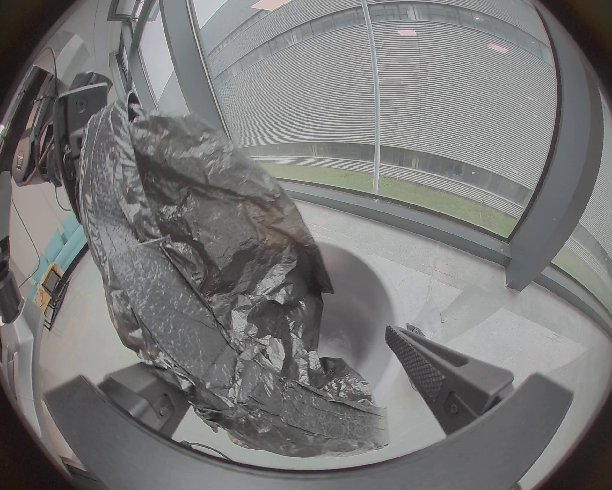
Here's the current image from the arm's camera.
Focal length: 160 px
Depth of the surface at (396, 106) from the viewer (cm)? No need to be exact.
35 cm
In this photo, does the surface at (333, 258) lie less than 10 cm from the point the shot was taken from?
No
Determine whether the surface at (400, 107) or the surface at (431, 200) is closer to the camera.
The surface at (400, 107)
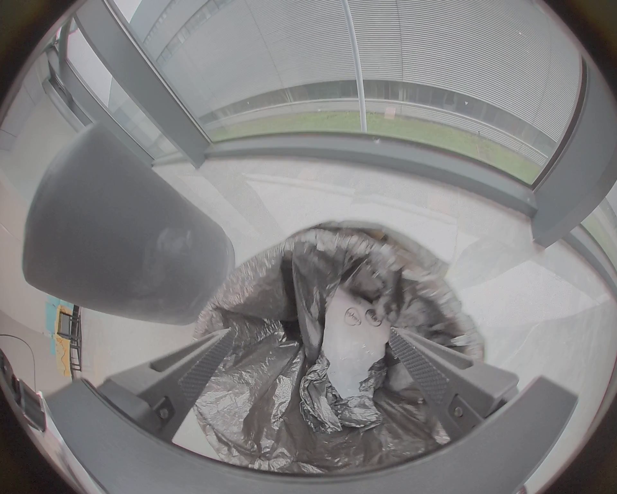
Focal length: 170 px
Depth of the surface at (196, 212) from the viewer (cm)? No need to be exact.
23 cm
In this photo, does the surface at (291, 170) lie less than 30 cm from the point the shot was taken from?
No
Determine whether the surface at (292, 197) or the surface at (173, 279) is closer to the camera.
The surface at (173, 279)
